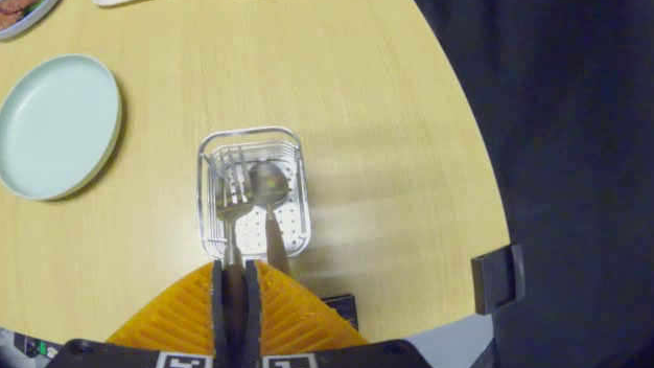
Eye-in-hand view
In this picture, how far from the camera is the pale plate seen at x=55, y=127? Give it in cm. 31.0 centimetres.
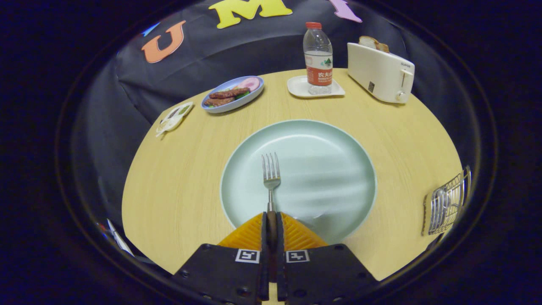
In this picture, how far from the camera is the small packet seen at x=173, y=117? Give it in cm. 39.0 centimetres.
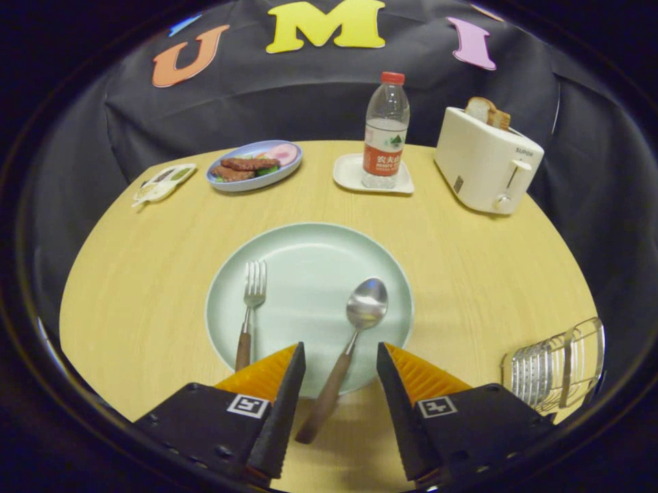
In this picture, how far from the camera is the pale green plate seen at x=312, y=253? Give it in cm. 26.2 centimetres.
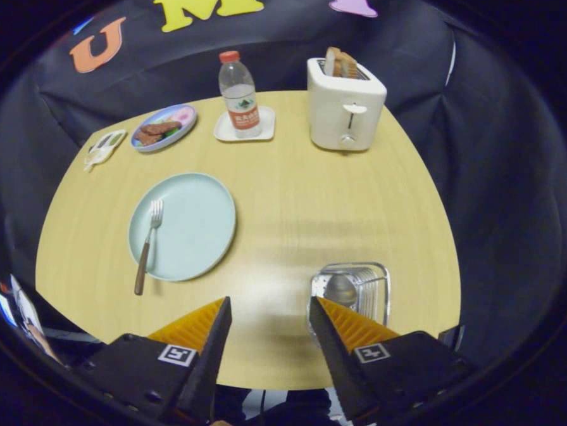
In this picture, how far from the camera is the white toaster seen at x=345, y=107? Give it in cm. 27.4 centimetres.
